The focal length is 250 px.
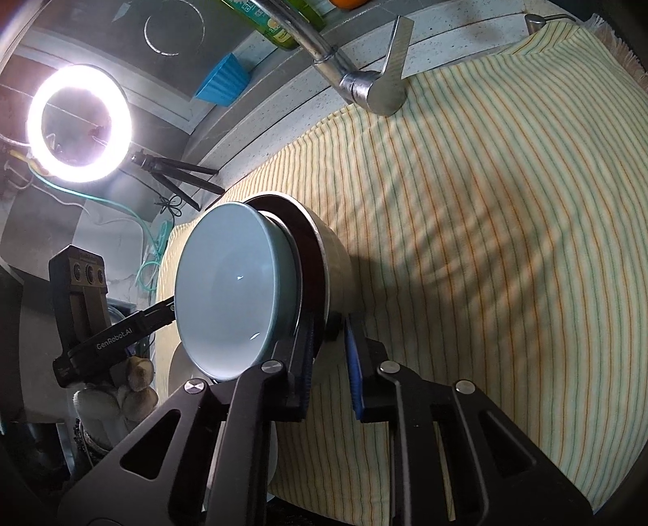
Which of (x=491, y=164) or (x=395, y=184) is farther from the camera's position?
(x=395, y=184)

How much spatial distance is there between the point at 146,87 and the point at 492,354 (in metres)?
0.76

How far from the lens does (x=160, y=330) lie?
0.45 m

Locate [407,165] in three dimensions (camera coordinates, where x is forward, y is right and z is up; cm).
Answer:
(18.5, 6.7, 7.4)

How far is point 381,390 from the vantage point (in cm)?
7.1

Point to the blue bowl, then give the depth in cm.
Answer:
(235, 291), 15.6 cm

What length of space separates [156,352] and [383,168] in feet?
1.93

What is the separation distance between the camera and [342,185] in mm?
222

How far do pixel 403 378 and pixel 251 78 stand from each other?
51.6cm

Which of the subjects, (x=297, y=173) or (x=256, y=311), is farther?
(x=297, y=173)

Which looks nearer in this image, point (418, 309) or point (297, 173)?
point (418, 309)

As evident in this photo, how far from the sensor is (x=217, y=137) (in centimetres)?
44.4

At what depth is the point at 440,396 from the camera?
0.215ft

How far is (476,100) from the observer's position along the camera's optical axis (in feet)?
0.50

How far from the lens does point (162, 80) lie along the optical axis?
38.3cm

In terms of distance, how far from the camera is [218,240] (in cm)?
16.4

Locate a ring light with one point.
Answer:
(79, 123)

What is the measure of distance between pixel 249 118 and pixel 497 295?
1.530ft

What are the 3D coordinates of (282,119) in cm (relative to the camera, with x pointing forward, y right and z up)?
(40.6, -7.7, 25.1)
